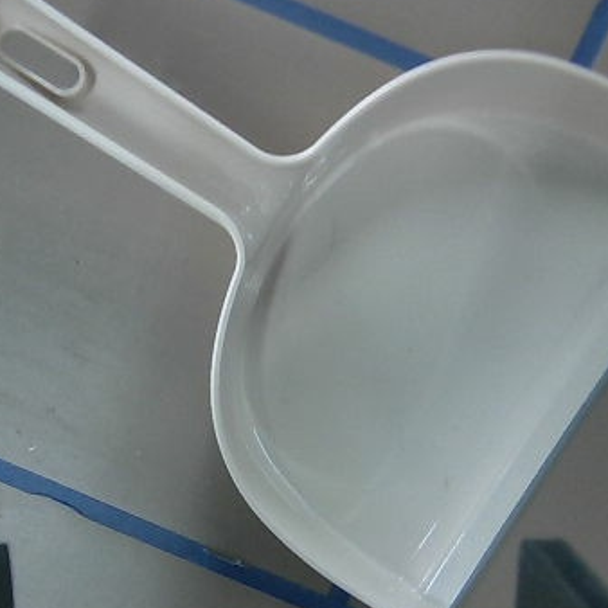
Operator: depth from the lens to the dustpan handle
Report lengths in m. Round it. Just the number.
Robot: 0.32
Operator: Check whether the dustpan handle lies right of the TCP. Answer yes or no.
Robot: No
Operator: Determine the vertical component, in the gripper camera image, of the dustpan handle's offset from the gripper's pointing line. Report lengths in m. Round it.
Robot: up by 0.10
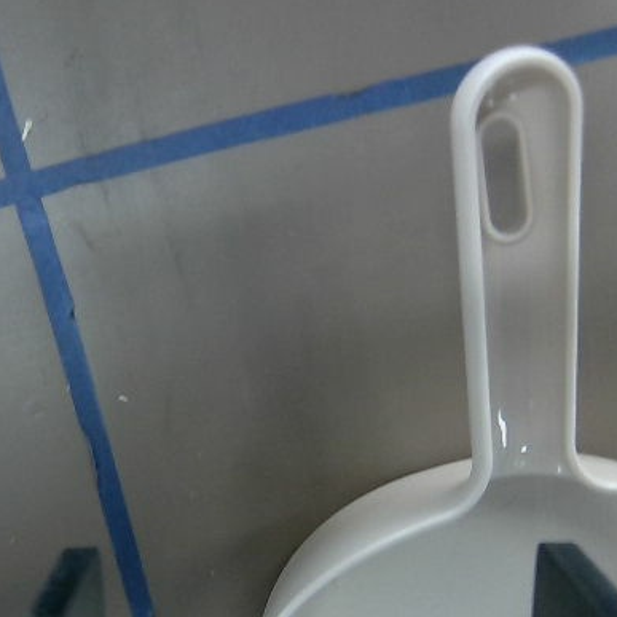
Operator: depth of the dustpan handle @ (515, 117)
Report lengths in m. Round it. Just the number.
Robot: 0.28
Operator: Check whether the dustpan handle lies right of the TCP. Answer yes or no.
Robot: Yes
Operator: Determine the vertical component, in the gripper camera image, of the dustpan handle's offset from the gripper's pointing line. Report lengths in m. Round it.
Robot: up by 0.11
